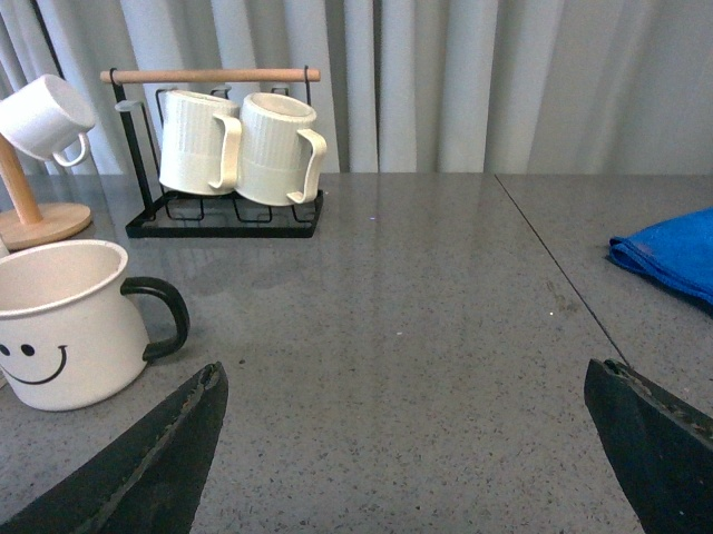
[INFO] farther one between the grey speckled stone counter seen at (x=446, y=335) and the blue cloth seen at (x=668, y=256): The blue cloth
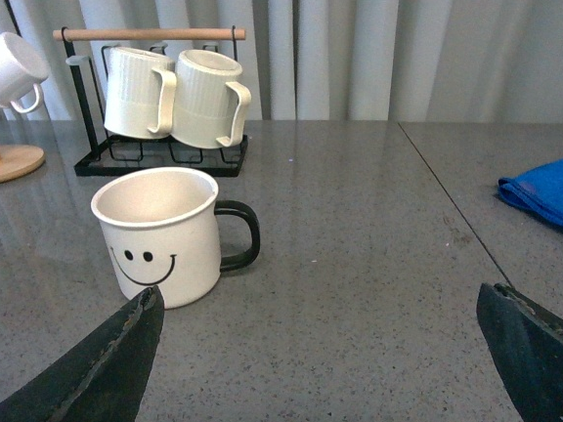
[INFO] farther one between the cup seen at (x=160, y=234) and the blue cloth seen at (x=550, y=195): The blue cloth
